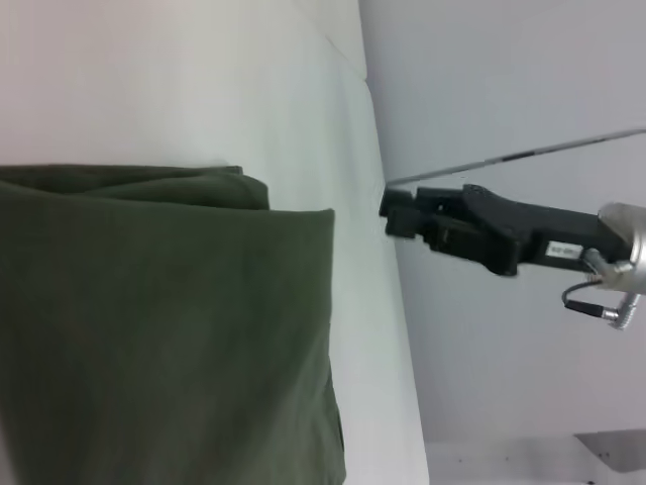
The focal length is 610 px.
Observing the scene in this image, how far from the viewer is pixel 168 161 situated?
13.59 inches

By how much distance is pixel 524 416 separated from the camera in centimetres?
81.7

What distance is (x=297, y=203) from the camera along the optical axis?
1.723 ft

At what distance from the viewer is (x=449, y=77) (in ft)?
2.750

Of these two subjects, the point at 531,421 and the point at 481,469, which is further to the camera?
the point at 481,469

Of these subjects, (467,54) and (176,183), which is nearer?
(176,183)

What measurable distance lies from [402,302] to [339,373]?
291 millimetres

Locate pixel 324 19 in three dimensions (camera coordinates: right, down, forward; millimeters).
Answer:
(10, -254, 693)

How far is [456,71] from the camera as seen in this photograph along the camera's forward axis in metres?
0.835

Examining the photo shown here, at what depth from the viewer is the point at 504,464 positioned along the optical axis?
1.755m

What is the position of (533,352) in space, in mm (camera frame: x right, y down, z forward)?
(284, 138, 810)

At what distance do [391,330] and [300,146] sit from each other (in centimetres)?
29.0

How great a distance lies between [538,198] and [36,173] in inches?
26.84

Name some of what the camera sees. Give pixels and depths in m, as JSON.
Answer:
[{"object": "pale wall", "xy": [505, 82], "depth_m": 0.813}]

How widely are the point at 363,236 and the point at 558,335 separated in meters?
0.302

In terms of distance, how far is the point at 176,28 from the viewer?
0.379 meters

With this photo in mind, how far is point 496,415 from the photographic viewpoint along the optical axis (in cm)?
82.9

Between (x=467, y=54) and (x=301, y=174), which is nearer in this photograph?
(x=301, y=174)
